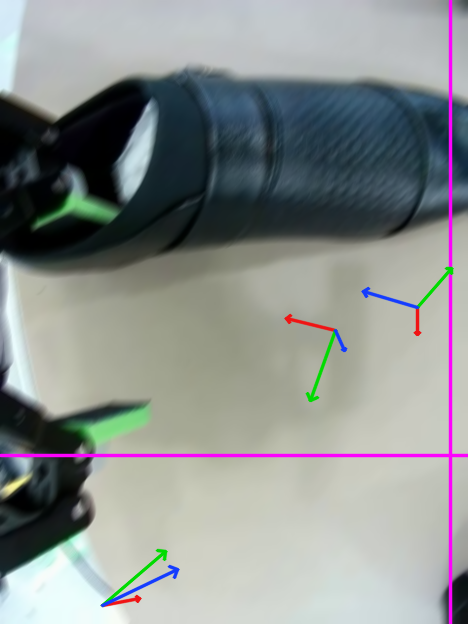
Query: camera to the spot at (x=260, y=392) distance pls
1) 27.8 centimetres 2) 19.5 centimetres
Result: 2) 19.5 centimetres
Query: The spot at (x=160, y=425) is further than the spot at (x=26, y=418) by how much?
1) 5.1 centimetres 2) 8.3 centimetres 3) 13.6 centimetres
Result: 3) 13.6 centimetres
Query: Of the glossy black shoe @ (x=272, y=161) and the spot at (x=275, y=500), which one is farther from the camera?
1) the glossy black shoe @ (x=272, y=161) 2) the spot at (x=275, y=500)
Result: 2) the spot at (x=275, y=500)
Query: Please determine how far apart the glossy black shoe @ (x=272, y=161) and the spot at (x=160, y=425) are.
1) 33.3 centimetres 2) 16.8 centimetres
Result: 2) 16.8 centimetres
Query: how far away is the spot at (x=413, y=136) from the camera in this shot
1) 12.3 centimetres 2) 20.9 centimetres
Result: 1) 12.3 centimetres
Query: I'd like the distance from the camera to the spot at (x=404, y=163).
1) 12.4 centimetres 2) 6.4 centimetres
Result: 1) 12.4 centimetres
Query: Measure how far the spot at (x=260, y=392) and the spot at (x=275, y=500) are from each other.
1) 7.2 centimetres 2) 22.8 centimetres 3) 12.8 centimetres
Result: 1) 7.2 centimetres
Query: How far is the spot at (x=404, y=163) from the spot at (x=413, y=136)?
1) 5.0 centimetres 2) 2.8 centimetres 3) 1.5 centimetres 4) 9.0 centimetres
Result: 3) 1.5 centimetres
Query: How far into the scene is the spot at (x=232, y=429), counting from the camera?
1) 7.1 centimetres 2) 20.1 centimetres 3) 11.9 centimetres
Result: 2) 20.1 centimetres
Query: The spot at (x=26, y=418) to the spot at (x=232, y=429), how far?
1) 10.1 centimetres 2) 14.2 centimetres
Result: 2) 14.2 centimetres
